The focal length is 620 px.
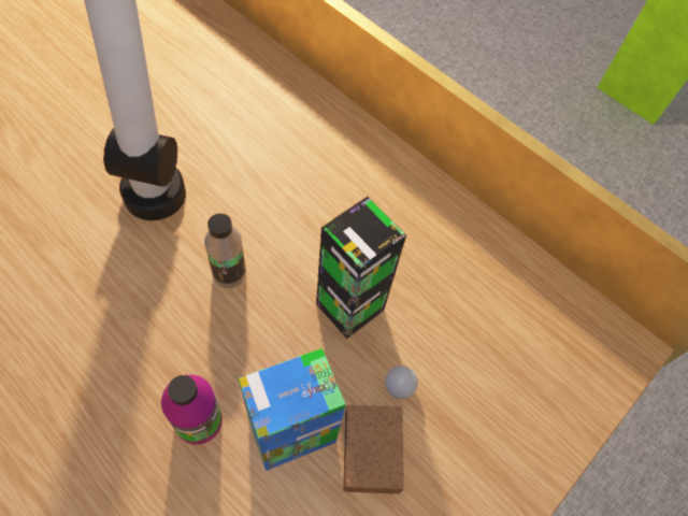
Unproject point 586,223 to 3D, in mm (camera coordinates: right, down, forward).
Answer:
(329, -47, 844)

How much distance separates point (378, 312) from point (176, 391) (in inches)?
12.11

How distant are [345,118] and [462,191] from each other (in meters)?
0.233

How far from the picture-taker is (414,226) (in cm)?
94.7

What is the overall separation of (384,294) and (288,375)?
0.698 feet

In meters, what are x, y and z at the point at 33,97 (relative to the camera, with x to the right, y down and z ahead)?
(-0.510, -0.264, 1.020)

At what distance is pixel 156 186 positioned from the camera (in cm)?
88.2

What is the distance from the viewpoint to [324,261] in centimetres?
74.9

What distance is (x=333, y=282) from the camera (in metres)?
0.762

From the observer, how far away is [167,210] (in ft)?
2.971

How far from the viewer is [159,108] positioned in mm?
1027

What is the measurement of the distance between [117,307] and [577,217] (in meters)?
0.641

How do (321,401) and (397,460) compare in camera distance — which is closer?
(321,401)

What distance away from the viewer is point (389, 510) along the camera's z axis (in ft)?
2.445

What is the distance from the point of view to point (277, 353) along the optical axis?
32.78 inches

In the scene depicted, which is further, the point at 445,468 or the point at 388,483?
the point at 445,468

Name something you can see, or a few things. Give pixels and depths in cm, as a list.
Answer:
- box (373,449): 74.3 cm
- bottle (225,252): 79.1 cm

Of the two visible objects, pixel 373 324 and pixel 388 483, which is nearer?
pixel 388 483
